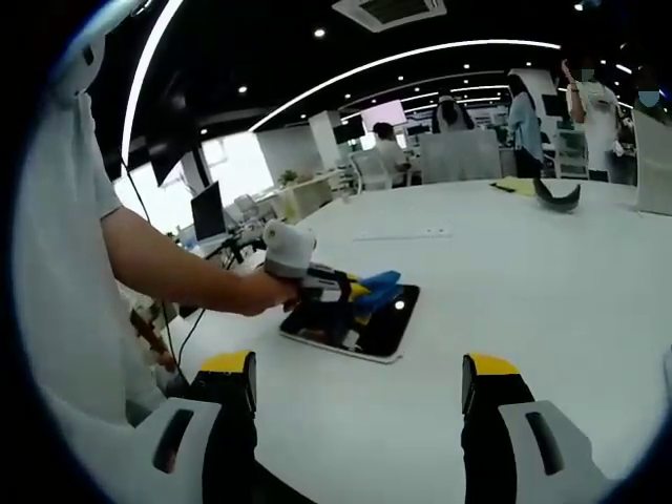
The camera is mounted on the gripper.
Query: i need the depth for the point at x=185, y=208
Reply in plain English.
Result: Approximately 11 ft.
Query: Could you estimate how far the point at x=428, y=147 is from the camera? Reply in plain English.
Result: I'd say 3 ft.
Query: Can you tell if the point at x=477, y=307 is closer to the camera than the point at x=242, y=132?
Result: Yep.
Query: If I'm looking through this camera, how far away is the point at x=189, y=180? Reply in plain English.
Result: I'd say 11 ft.
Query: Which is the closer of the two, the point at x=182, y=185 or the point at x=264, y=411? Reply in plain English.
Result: Closer: the point at x=264, y=411
